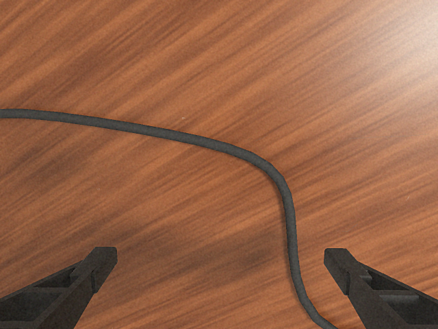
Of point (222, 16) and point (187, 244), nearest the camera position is point (222, 16).
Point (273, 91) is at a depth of 0.131 metres.
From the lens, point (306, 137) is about 0.134 metres away.
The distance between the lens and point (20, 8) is 0.139 metres.
